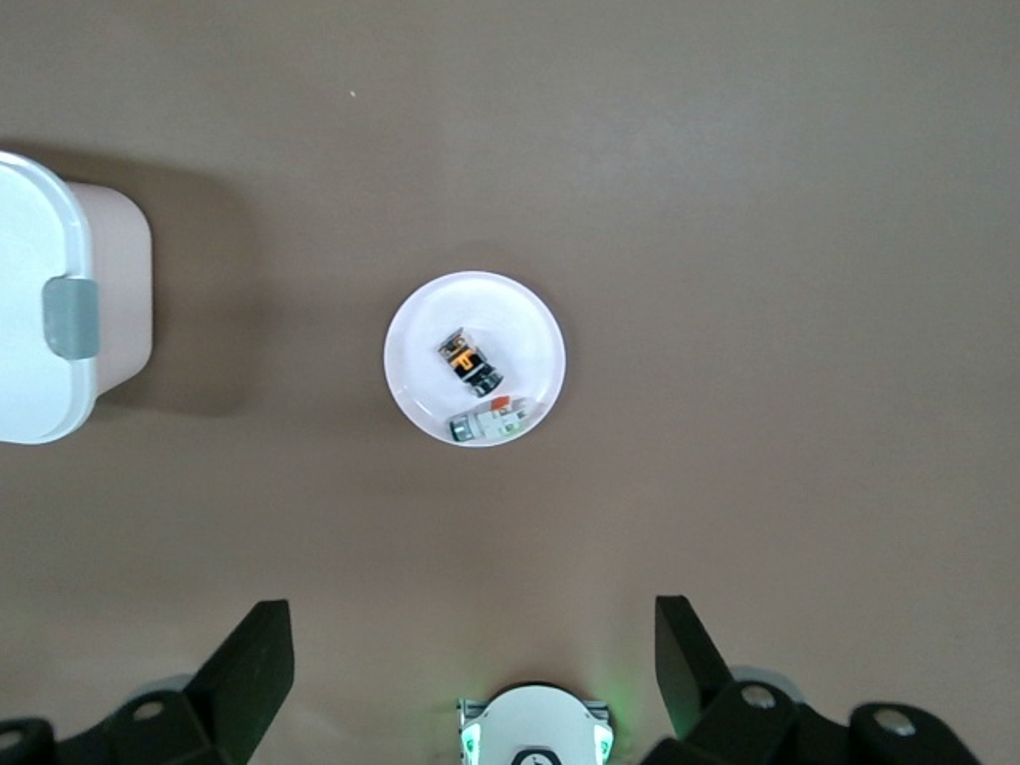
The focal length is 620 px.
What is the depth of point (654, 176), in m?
0.593
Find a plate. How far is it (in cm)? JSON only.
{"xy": [504, 319], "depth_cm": 62.8}
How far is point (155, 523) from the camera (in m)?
0.715
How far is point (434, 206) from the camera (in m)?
0.608
